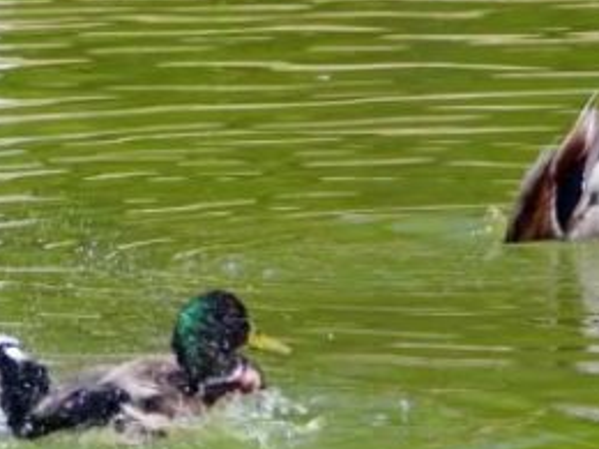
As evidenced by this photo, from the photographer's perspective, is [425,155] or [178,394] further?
[425,155]

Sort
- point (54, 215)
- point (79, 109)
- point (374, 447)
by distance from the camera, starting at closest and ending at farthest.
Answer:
1. point (374, 447)
2. point (54, 215)
3. point (79, 109)

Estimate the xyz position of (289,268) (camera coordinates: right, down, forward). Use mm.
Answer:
(-38, 162, 31797)

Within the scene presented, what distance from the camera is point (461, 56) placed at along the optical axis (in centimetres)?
4404

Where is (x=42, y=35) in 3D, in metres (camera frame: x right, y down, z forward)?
(-1.41, -1.04, 47.32)

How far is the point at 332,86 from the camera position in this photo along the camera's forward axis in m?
42.1

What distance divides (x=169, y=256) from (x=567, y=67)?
11.0 meters

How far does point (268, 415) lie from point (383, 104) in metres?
15.3

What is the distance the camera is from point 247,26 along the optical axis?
47.7 meters

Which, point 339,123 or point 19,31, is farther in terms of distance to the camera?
point 19,31

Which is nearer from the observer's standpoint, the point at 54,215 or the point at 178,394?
the point at 178,394

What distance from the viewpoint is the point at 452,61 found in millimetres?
43634

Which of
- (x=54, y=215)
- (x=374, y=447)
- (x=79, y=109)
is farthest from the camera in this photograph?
(x=79, y=109)

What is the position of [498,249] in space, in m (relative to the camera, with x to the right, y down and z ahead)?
(0.76, 0.10, 32.84)

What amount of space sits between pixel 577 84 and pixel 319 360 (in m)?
14.3

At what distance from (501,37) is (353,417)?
20.1 m

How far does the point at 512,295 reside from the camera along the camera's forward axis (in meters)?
30.9

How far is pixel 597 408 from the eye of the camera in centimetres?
2611

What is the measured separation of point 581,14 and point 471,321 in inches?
715

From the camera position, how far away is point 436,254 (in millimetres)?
32250

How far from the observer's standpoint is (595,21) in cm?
4682

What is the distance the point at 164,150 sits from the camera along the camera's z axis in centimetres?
3835

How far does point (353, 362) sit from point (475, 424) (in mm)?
2129
